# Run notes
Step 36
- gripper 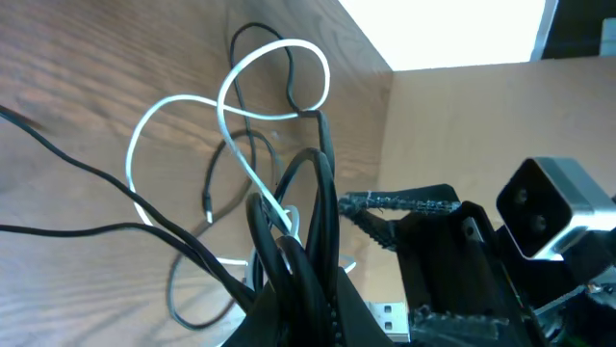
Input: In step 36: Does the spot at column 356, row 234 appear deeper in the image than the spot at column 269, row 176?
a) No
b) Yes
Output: b
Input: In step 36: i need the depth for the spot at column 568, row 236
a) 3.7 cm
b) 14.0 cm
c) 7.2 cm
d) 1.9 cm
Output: b
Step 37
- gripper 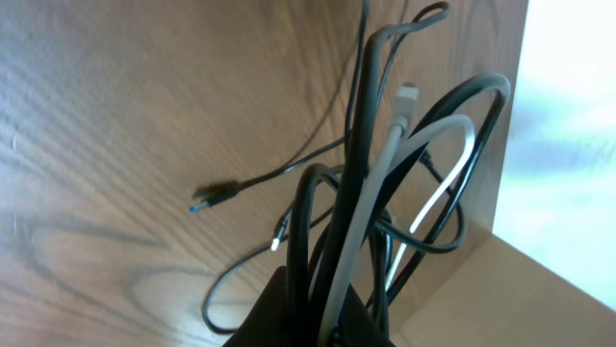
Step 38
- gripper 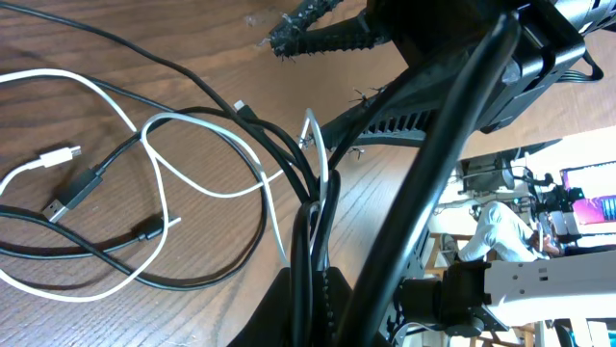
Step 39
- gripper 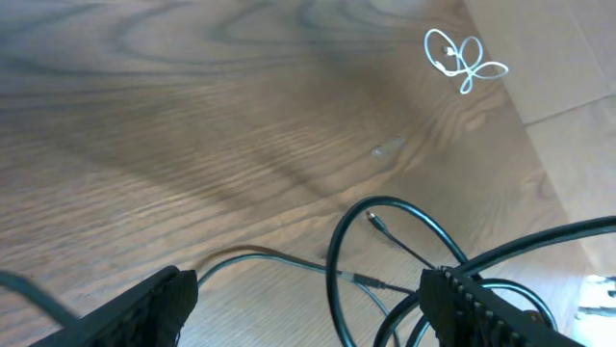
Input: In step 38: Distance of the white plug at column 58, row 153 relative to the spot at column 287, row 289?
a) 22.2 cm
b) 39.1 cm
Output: a
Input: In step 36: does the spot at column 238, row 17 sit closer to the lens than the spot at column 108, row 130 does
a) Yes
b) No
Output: b
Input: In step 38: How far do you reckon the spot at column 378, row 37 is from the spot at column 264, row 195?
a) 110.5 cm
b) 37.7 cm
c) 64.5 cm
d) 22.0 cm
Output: d
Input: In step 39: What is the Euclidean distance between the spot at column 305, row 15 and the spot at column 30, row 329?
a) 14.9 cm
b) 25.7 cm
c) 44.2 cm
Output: c
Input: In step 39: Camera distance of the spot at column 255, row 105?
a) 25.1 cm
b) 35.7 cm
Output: b
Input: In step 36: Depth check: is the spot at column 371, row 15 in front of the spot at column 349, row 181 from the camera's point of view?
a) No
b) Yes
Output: b
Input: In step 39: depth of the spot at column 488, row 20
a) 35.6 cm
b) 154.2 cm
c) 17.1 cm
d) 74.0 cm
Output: d
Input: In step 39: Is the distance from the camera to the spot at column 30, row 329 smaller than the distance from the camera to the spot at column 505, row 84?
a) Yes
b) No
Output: a
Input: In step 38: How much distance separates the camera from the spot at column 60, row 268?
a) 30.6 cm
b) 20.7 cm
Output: b
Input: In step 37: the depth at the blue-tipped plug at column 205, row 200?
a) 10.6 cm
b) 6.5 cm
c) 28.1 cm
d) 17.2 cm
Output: c
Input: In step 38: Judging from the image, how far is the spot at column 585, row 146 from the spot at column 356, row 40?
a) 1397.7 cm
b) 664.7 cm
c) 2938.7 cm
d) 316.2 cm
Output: d
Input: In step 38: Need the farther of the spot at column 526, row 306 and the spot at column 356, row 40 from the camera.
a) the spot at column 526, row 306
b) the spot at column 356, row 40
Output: a
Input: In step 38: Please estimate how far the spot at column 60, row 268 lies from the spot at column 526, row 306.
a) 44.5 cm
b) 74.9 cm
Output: a
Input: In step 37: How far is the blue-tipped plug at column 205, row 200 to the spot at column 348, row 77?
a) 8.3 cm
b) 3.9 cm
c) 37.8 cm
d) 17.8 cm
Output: d
